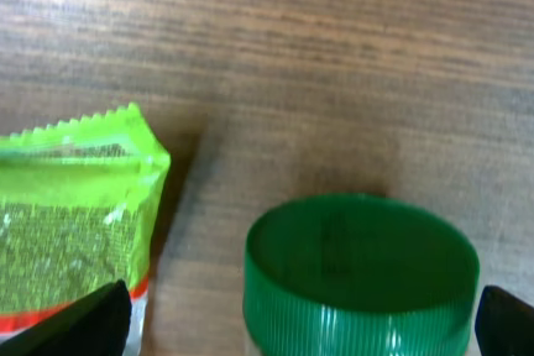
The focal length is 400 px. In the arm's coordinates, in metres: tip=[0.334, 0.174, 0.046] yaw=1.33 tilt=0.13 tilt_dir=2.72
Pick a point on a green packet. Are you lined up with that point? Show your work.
Green packet: pixel (36, 199)
Spot straight below the gripper: (301, 304)
Offset right in the image ≈ -0.075 m
Offset up in the image ≈ 0.016 m
Image right, in the arm's axes = (cos(yaw), sin(yaw)) = (cos(1.33), sin(1.33)) = (0.238, 0.971)
Image up, in the arm's axes = (-sin(yaw), cos(yaw)) = (-0.971, 0.238)
Move = offset right × image right + offset up × image up = -0.075 × (0.238, 0.971) + 0.016 × (-0.971, 0.238) = (-0.033, -0.069) m
Goal = tip + move = (0.334, 0.174) + (-0.033, -0.069) = (0.301, 0.105) m
Length of the move = √((-0.033)² + (-0.069)²) = 0.076 m
Lined up (within 0.02 m)? 0.076 ≥ 0.02, so no
